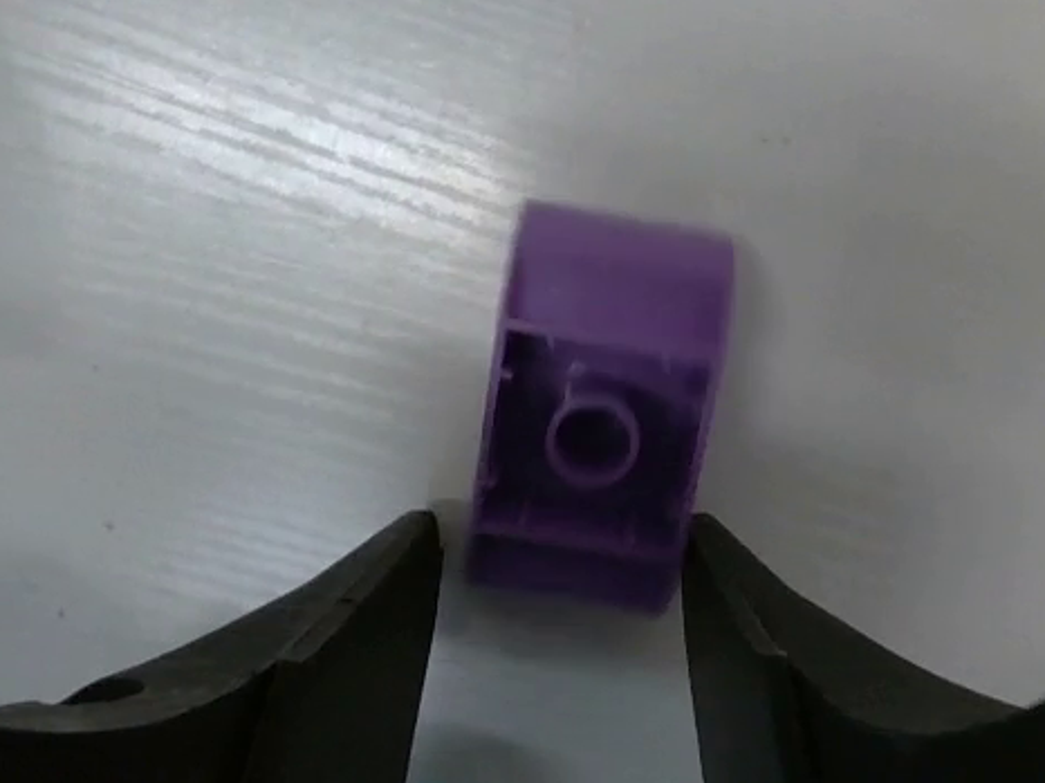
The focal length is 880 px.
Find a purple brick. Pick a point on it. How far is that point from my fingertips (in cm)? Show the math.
Where the fingertips would meet: at (556, 533), depth: about 14.9 cm
Purple brick: at (613, 326), depth: about 12.3 cm
Ahead = object depth - fingertip depth = 12.3 - 14.9 = -2.6 cm
Right of the fingertips: about 0.9 cm
Down from the fingertips: about -3.2 cm
Straight-line distance = sqrt(ahead^2 + right^2 + down^2) = sqrt((-2.6)^2 + 0.9^2 + (-3.2)^2) = 4.2 cm
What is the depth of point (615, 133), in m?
0.136
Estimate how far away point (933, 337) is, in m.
0.143
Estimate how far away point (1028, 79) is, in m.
0.133
